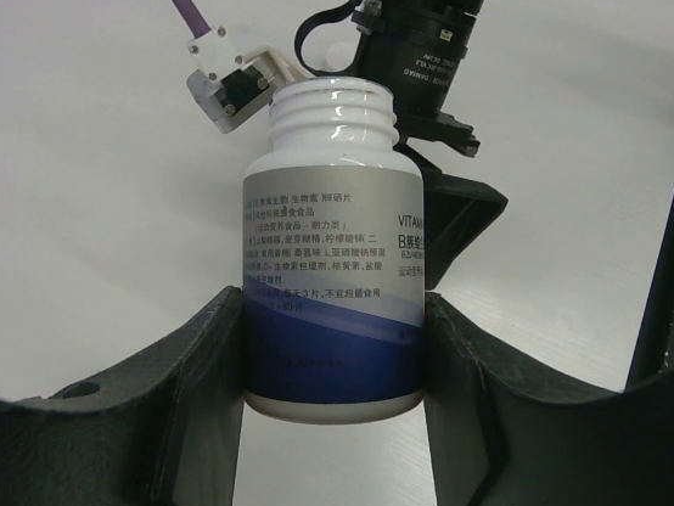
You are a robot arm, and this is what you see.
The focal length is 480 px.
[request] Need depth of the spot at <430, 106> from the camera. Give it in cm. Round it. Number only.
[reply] 25
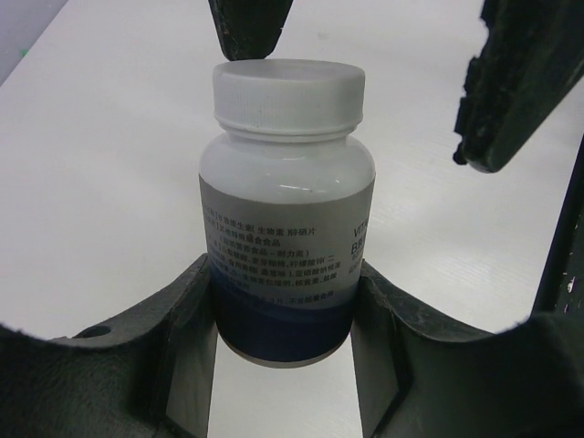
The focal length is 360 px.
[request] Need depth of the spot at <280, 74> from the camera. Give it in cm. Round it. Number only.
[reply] 8
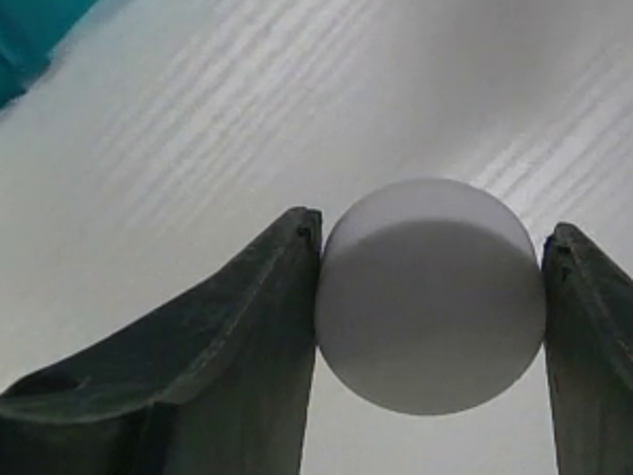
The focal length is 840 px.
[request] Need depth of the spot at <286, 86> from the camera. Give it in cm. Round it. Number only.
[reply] 22
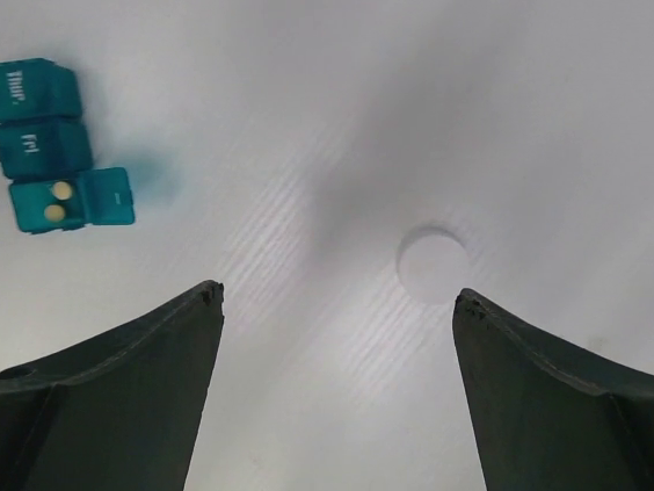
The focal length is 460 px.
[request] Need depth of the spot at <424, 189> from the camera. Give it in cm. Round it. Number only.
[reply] 24
